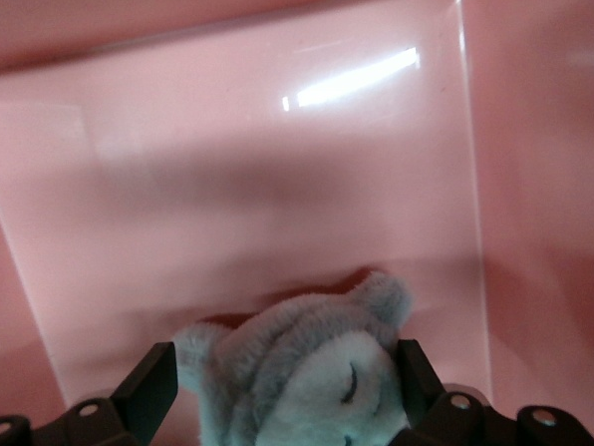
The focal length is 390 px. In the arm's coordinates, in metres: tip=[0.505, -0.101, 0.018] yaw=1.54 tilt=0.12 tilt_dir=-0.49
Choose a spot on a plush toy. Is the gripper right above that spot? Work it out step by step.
Plush toy: pixel (304, 375)
Going straight down, the gripper lands at: (286, 348)
Error right in the image: about 0.010 m
Error up in the image: about 0.007 m, ignoring height (the point only appears below the landing spot because of the viewpoint)
Image right, in the arm's axes = (cos(yaw), sin(yaw)) = (cos(1.54), sin(1.54)) = (0.031, 1.000)
Image up, in the arm's axes = (-sin(yaw), cos(yaw)) = (-1.000, 0.031)
Move = error right * image right + error up * image up = 0.010 * (0.031, 1.000) + 0.007 * (-1.000, 0.031) = (-0.007, 0.010) m
New position = tip + move = (0.505, -0.101) + (-0.007, 0.010) = (0.498, -0.091) m
Distance to move = sqrt((-0.007)^2 + 0.010^2) = 0.012 m
Lined up (within 0.02 m)? 0.012 < 0.02, so yes
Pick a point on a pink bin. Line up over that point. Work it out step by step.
Pink bin: pixel (220, 139)
Going straight down, the gripper lands at: (286, 348)
Error right in the image: about -0.029 m
Error up in the image: about 0.087 m
Image right, in the arm's axes = (cos(yaw), sin(yaw)) = (cos(1.54), sin(1.54)) = (0.031, 1.000)
Image up, in the arm's axes = (-sin(yaw), cos(yaw)) = (-1.000, 0.031)
Move = error right * image right + error up * image up = -0.029 * (0.031, 1.000) + 0.087 * (-1.000, 0.031) = (-0.088, -0.026) m
New position = tip + move = (0.505, -0.101) + (-0.088, -0.026) = (0.417, -0.127) m
Distance to move = sqrt((-0.088)^2 + (-0.026)^2) = 0.092 m
Lined up already (within 0.02 m)? 0.092 >= 0.02, so no
